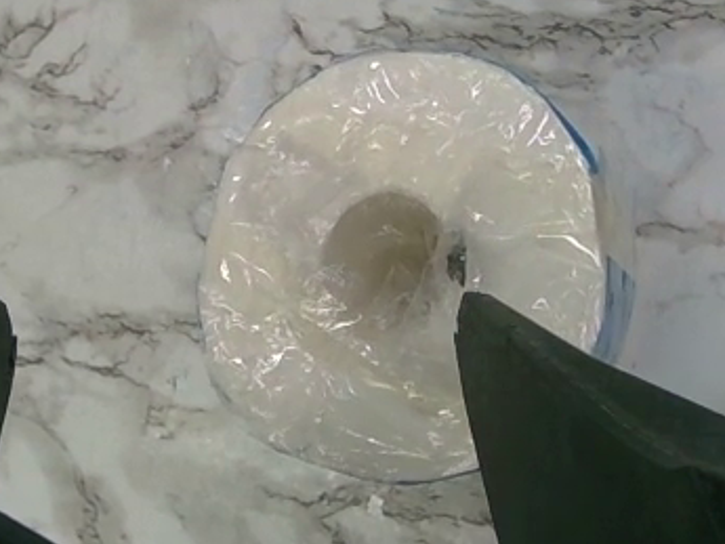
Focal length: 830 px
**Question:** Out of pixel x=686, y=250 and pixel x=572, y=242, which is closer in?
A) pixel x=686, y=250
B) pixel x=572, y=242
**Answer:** B)

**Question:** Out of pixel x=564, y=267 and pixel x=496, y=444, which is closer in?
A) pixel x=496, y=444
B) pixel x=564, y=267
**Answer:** A)

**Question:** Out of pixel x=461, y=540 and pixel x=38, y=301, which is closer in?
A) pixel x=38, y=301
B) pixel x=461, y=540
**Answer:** B)

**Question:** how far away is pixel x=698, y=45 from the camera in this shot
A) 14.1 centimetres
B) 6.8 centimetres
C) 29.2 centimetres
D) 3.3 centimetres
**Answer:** C)

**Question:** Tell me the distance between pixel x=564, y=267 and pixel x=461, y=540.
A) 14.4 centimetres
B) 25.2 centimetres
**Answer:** A)

